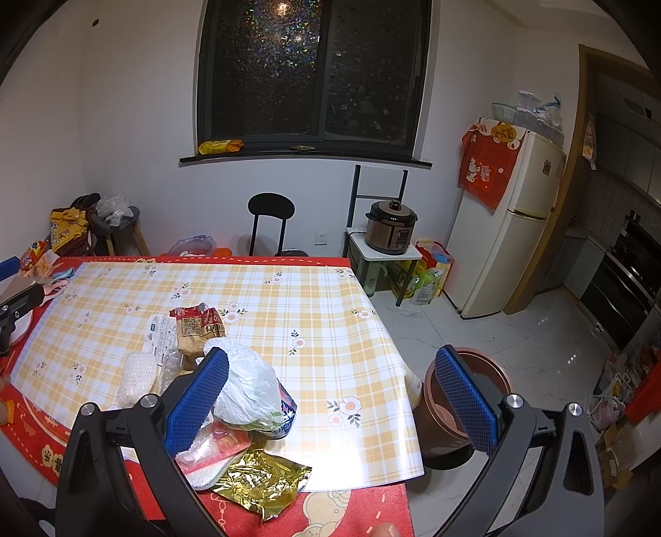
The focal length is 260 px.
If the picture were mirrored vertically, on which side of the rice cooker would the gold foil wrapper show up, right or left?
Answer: left
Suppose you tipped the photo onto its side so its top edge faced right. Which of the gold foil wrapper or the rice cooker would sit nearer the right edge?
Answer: the rice cooker
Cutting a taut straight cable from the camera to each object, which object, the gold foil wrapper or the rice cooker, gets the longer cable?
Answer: the rice cooker
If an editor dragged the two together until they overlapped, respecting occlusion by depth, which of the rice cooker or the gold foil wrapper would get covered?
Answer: the rice cooker
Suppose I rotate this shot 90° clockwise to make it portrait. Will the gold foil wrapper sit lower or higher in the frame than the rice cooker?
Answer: higher
